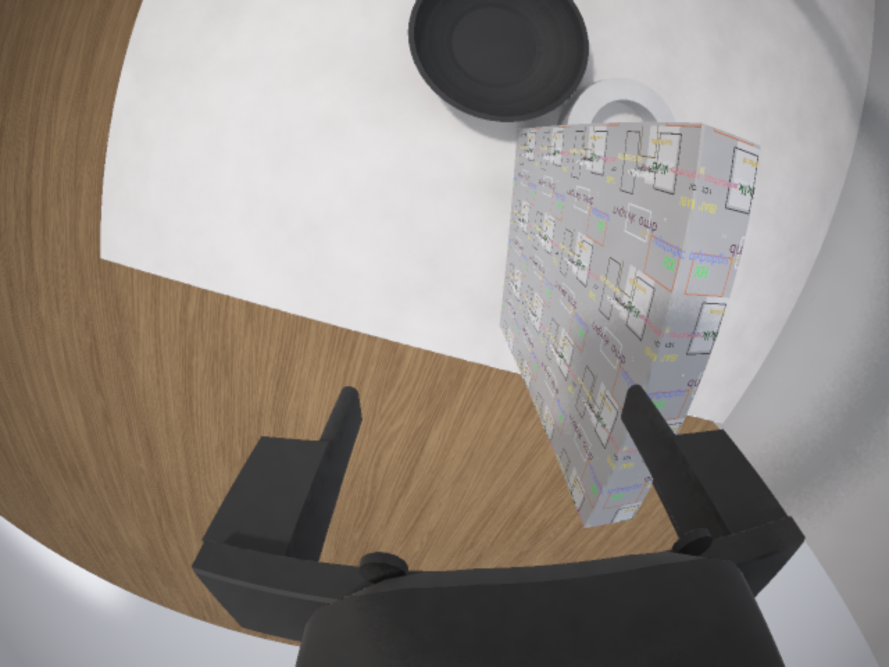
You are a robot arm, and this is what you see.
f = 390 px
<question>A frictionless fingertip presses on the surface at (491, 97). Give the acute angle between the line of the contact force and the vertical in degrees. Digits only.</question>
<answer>34</answer>
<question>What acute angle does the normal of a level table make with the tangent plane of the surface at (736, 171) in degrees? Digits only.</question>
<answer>90</answer>
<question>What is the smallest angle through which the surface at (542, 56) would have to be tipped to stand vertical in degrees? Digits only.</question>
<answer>63</answer>
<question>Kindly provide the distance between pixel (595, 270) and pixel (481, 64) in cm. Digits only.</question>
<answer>21</answer>
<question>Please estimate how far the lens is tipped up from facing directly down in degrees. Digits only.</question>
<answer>28</answer>
